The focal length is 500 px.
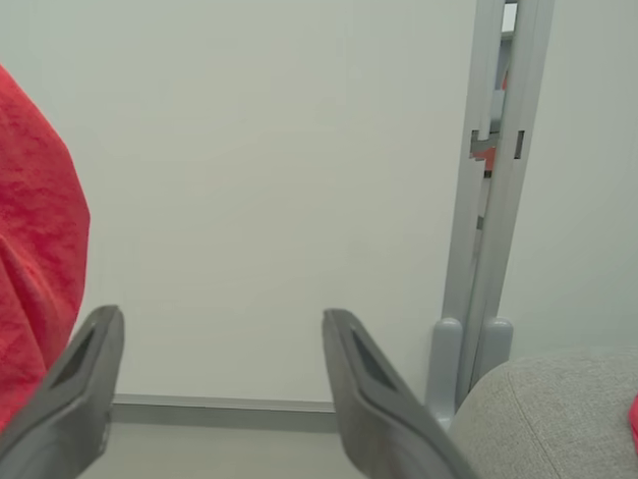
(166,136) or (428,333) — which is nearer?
(166,136)

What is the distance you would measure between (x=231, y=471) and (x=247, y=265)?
1.040 ft

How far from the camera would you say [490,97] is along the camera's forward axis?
0.659m

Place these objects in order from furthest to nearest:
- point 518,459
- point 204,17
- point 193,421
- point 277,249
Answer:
point 193,421
point 277,249
point 204,17
point 518,459

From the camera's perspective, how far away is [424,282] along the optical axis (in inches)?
28.62

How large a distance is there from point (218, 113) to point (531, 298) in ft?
1.581

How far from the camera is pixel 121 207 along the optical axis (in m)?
0.671

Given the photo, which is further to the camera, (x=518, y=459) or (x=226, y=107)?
(x=226, y=107)

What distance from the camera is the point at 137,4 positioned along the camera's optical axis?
23.36 inches

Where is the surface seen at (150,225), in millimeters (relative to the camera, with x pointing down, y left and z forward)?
(-21, 236, 682)

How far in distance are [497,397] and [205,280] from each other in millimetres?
412

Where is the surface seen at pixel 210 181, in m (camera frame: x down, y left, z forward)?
(-0.078, 0.145, 0.668)

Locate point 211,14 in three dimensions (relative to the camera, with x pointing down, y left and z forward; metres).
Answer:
(-0.270, 0.129, 0.605)

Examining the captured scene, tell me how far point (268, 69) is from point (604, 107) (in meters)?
0.390

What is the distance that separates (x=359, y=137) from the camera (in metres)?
0.661

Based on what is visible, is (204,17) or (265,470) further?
(265,470)

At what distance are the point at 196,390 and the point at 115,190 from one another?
346 millimetres

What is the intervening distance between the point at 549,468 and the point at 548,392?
7.6cm

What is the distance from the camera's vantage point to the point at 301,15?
61.3cm

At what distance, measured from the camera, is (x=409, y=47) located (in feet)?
2.074

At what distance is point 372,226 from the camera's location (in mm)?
699

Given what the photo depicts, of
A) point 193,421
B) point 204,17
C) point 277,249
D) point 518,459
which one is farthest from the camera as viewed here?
point 193,421

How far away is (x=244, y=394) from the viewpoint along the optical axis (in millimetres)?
779
